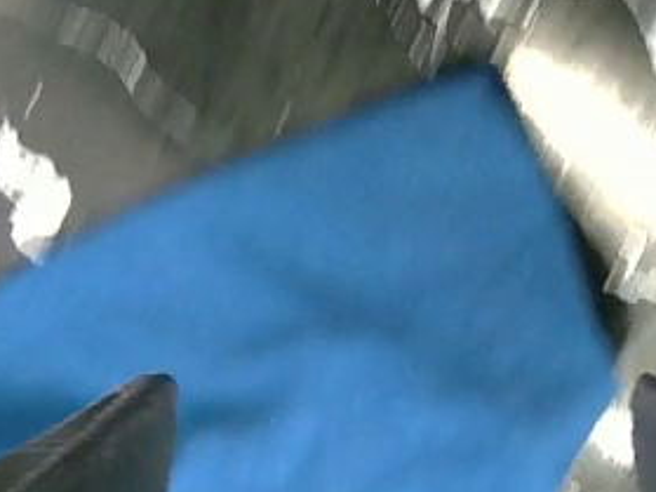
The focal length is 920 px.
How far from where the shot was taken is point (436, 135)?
0.173m

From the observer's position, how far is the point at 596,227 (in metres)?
0.173

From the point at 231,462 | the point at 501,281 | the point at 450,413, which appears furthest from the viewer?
the point at 231,462

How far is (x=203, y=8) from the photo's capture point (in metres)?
0.180

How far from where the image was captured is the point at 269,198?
0.195m

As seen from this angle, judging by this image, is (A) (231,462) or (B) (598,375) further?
(A) (231,462)

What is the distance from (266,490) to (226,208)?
0.084m

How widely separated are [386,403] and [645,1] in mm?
105

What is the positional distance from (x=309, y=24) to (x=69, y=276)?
9.5cm

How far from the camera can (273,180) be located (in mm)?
192

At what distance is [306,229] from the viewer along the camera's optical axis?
0.195m

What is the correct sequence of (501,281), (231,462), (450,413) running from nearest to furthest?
(501,281) → (450,413) → (231,462)

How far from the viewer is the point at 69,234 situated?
0.742ft

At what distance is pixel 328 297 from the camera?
0.201 m

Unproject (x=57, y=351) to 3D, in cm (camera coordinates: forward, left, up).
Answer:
(24.3, 6.9, -2.7)

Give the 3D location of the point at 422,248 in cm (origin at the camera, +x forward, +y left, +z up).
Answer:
(18.6, -1.9, -0.1)

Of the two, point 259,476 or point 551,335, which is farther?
point 259,476

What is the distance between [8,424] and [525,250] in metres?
0.158

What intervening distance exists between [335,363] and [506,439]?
4.2 centimetres

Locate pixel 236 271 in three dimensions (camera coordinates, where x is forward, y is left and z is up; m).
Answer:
(0.208, 0.020, -0.006)

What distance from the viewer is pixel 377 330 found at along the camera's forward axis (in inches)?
7.88

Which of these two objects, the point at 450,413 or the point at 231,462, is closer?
the point at 450,413

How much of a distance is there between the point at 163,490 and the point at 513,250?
3.13 inches
